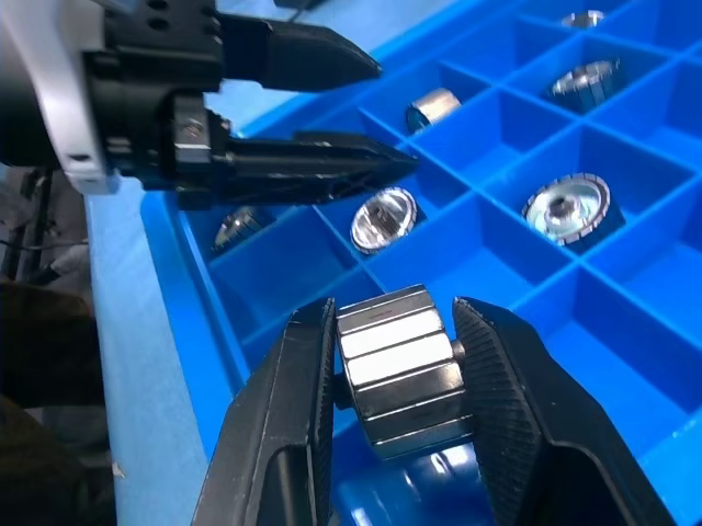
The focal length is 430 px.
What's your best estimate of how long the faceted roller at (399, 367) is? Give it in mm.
35 mm
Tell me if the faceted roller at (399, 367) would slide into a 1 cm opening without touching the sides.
no
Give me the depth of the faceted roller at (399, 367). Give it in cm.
8.8 cm
